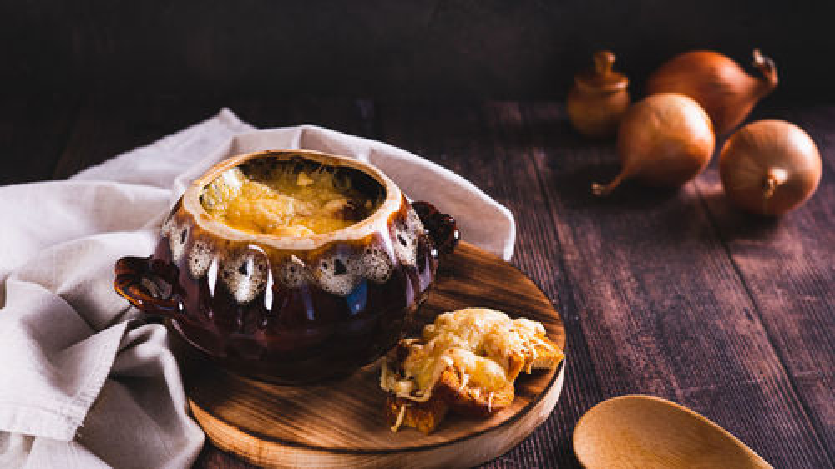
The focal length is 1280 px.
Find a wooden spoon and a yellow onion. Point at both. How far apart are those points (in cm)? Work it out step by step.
Wooden spoon: at (657, 438), depth: about 56.8 cm
Yellow onion: at (715, 84), depth: about 87.1 cm
Gap across the image: about 21.6 cm
Depth gap = 87.1 - 56.8 = 30.3 cm
Total distance = sqrt(gap across the image^2 + depth gap^2) = sqrt(21.6^2 + 30.3^2) = 37.2 cm
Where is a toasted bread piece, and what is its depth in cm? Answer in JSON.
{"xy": [463, 366], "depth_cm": 54.1}
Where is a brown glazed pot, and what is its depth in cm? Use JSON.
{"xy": [291, 281], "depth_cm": 51.6}
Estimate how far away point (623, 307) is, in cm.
68.7
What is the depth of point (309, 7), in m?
0.903
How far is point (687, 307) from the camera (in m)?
0.690
